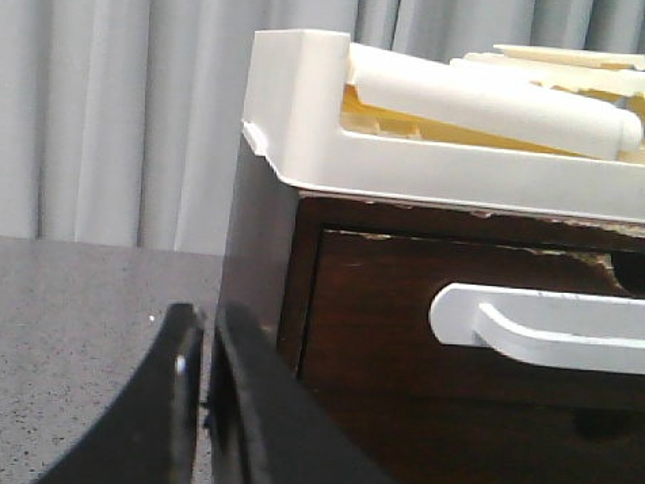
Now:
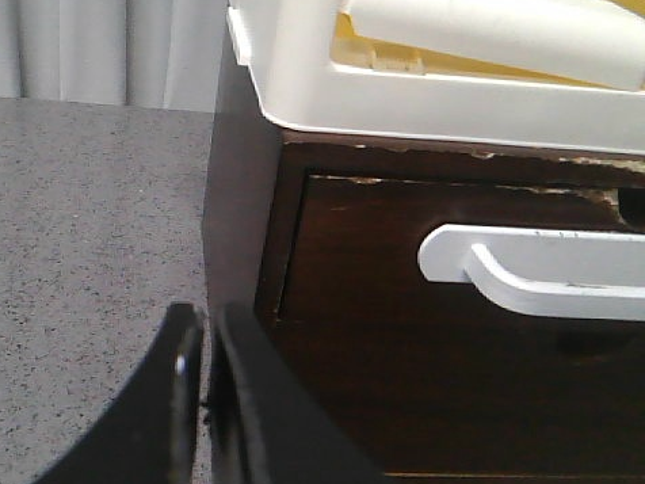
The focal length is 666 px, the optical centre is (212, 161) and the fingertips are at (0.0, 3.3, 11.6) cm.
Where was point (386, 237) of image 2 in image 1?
[398, 297]
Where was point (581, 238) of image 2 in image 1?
[582, 300]
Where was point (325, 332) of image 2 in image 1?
[344, 402]
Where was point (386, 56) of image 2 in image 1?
[389, 129]
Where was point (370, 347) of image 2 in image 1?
[389, 421]
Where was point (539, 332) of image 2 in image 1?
[557, 409]
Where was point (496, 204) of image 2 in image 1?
[499, 265]
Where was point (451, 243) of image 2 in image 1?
[460, 302]
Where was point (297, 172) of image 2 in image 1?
[312, 226]
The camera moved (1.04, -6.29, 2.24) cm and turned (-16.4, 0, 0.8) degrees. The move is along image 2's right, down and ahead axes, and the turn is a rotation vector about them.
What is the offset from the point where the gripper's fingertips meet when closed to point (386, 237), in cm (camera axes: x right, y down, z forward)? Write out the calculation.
Same point in image 1: (398, 297)
Lens distortion: small
Corrected for the turn = (398, 297) rotated by (16.4, 0, -0.8) degrees = (396, 102)
Disparity in y = 102 − 237 = -135 px
Pixels from centre = 102 − 161 = -59 px
Depth = (focal length × move down − pixels from centre × move ahead) ÷ disparity = (666 × (-6.29) − (-59) × 2.24) ÷ (-135) = (-4189.14 − (-132.16)) ÷ (-135) = -4056.98 ÷ (-135) = 30.1 cm
Right of the camera = (x − centre x) × depth ÷ focal length = (386 − 212) × 30.1 ÷ 666 = 7.9 cm
Down from the camera = (y − centre y) × depth ÷ focal length = (237 − 161) × 30.1 ÷ 666 = 3.4 cm
From the fingertips = (right, down, depth) − fingertips = (7.9, 3.4, 30.1) − (0.0, 3.3, 11.6) = (7.9, 0.1, 18.5) cm
If I closed now, would that point be between the fingertips? no
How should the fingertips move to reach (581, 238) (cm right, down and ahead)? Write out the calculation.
Same point in image 1: (582, 300)
Lens distortion: small
Corrected for the turn = (582, 300) rotated by (16.4, 0, -0.8) degrees = (576, 102)
Disparity in y = 102 − 238 = -136 px
Pixels from centre = 102 − 161 = -59 px
Depth = (focal length × move down − pixels from centre × move ahead) ÷ disparity = (666 × (-6.29) − (-59) × 2.24) ÷ (-136) = (-4189.14 − (-132.16)) ÷ (-136) = -4056.98 ÷ (-136) = 29.8 cm
Right of the camera ≈ 16.3 cm
Down from the camera ≈ 3.4 cm
From the fingertips = (right, down, depth) − fingertips = (16.3, 3.4, 29.8) − (0.0, 3.3, 11.6) = (16.3, 0.1, 18.2) cm
If I closed now, would that point be between the fingertips? no
